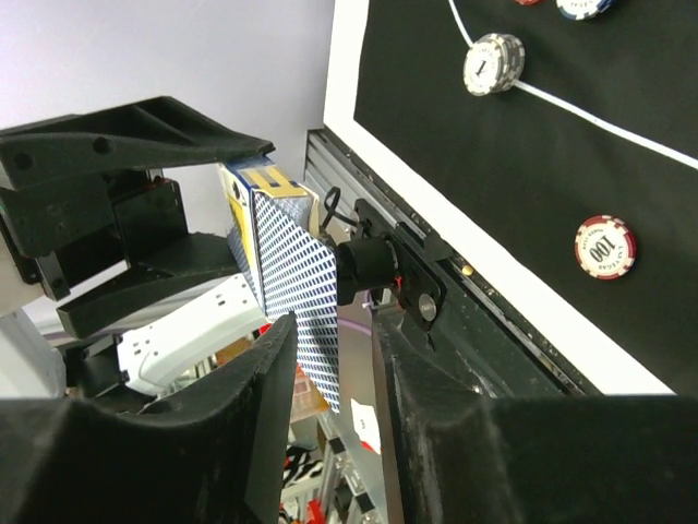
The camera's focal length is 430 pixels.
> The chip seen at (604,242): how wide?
Somewhere near 3.8 cm.
